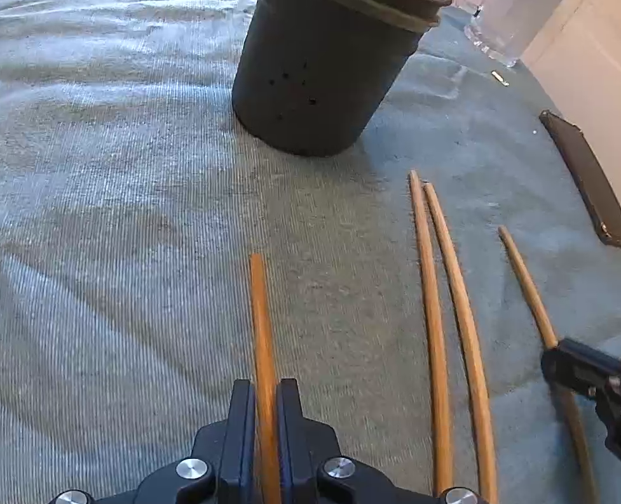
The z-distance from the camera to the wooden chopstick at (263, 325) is 14 cm.
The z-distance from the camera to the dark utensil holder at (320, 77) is 15 cm.
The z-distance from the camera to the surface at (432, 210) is 21 cm.
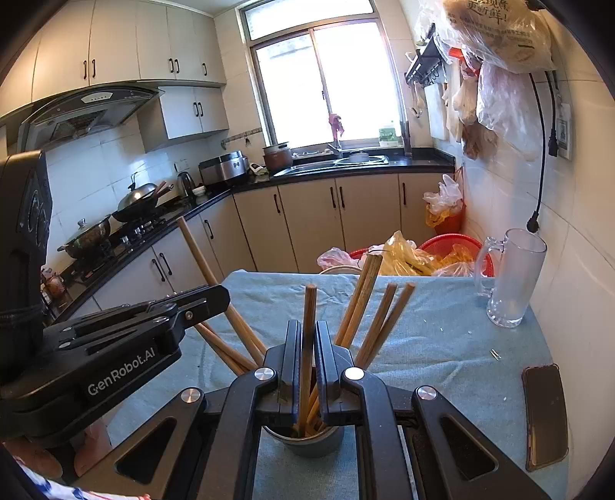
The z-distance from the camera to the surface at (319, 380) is 8 cm.
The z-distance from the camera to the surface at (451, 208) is 94 cm.
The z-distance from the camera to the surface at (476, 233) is 82 cm.
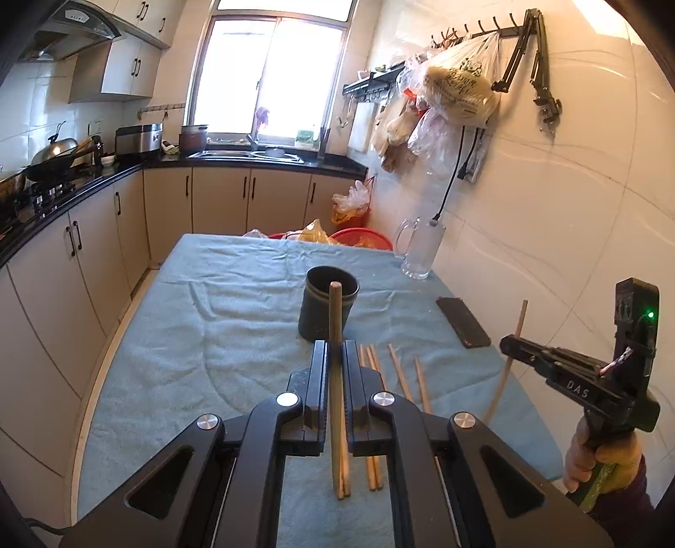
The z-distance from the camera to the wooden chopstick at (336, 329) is 12 cm.
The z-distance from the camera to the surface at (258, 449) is 6 cm.
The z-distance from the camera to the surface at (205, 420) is 6 cm.
